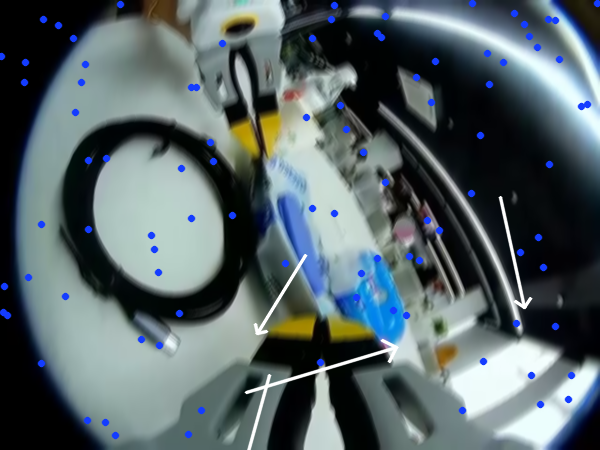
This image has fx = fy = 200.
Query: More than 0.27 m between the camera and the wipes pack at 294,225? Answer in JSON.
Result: {"value": false}
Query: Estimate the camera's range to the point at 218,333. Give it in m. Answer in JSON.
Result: {"value_m": 0.090}
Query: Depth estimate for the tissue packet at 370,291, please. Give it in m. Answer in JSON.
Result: {"value_m": 0.217}
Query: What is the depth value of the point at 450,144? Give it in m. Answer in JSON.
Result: {"value_m": 2.540}
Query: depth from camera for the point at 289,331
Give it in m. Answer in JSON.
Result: {"value_m": 0.091}
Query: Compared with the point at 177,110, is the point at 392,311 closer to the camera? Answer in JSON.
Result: {"value": false}
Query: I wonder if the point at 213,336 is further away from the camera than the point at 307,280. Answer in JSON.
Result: {"value": false}
